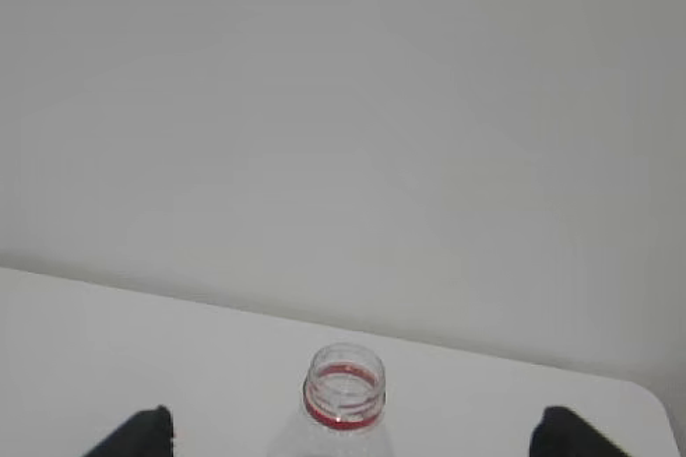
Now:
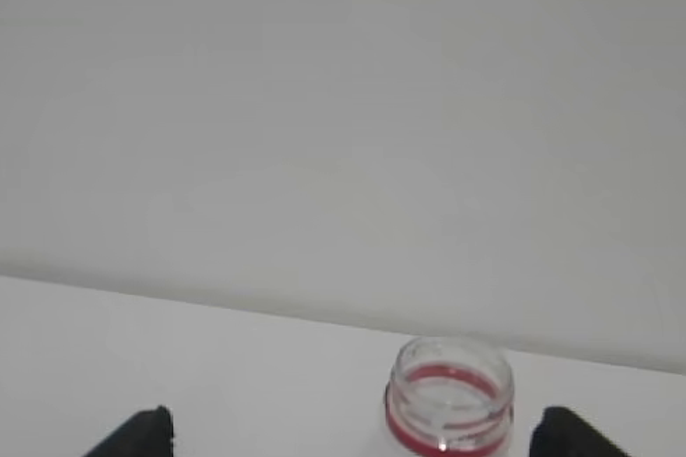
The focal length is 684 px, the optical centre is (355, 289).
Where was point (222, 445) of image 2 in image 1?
[179, 424]
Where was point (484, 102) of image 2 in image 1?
[405, 144]
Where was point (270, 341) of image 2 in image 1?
[221, 336]
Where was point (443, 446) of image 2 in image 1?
[339, 419]
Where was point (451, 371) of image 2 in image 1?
[348, 368]
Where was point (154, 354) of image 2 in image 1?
[119, 346]
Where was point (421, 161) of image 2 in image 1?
[354, 189]
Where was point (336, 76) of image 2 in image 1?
[283, 116]
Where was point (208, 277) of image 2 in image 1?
[168, 278]
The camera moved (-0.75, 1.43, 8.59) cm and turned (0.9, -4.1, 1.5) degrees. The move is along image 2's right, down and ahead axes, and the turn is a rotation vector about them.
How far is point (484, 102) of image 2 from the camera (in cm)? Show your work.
Match in image 1: (405, 144)
Lens distortion: small
Without the rotation = (405, 144) rotated by (-0.9, 4.1, -1.5) degrees = (451, 152)
Parallax in y = 152 - 102 = 50 px
Pixels from centre = 152 - 289 = -137 px
Depth = (focal length * move down - pixels from centre * move ahead) / parallax = (684 * 1.43 - (-137) * 8.59) / 50 = (978.12 - (-1176.83)) / 50 = 2154.95 / 50 = 43.1 cm
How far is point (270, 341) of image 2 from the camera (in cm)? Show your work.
Match in image 1: (221, 336)
Lens distortion: small
Without the rotation = (221, 336) rotated by (-0.9, 4.1, -1.5) degrees = (272, 349)
Parallax in y = 349 - 341 = 8 px, too small to triangulate
Estimated depth: about 51.0 cm
